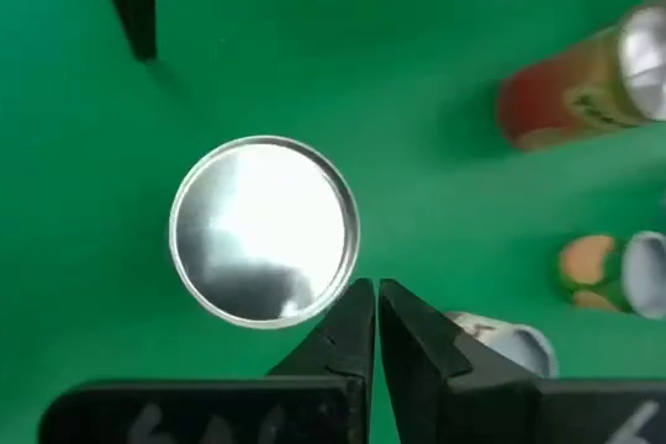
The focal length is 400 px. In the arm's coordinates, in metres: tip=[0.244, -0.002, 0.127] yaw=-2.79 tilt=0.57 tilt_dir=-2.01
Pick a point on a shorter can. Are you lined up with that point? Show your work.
Shorter can: at (617, 271)
Going straight down, the gripper lands at: (264, 267)
Offset right in the picture ≈ 0.252 m
Offset up in the picture ≈ -0.007 m
Picture right, in the arm's axes = (cos(yaw), sin(yaw)) = (cos(-2.79), sin(-2.79)) = (-0.939, -0.344)
Picture up, in the arm's axes = (-sin(yaw), cos(yaw)) = (0.344, -0.939)
Move = offset right × picture right + offset up × picture up = 0.252 × (-0.939, -0.344) + (-0.007) × (0.344, -0.939) = (-0.239, -0.080) m
Goal = tip + move = (0.244, -0.002) + (-0.239, -0.080) = (0.005, -0.082) m
Distance to move = √((-0.239)² + (-0.080)²) = 0.252 m
Lined up (within 0.02 m)? 0.252 ≥ 0.02, so no
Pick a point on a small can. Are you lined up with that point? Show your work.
Small can: at (614, 85)
Going straight down, the gripper lands at: (264, 267)
Offset right in the picture ≈ 0.180 m
Offset up in the picture ≈ 0.104 m
Picture right, in the arm's axes = (cos(yaw), sin(yaw)) = (cos(-2.79), sin(-2.79)) = (-0.939, -0.344)
Picture up, in the arm's axes = (-sin(yaw), cos(yaw)) = (0.344, -0.939)
Move = offset right × picture right + offset up × picture up = 0.180 × (-0.939, -0.344) + 0.104 × (0.344, -0.939) = (-0.133, -0.160) m
Goal = tip + move = (0.244, -0.002) + (-0.133, -0.160) = (0.111, -0.162) m
Distance to move = √((-0.133)² + (-0.160)²) = 0.208 m
Lined up (within 0.02 m)? 0.208 ≥ 0.02, so no
